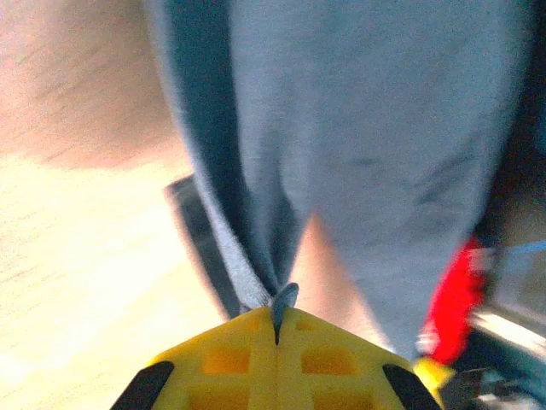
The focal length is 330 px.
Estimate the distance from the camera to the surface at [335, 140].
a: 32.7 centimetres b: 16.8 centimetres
a
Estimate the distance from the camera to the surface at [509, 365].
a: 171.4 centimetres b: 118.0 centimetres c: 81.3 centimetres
c
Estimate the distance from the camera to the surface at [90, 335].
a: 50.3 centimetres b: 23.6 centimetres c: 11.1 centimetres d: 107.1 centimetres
b
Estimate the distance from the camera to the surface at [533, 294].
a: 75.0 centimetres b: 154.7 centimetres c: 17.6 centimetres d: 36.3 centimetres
a
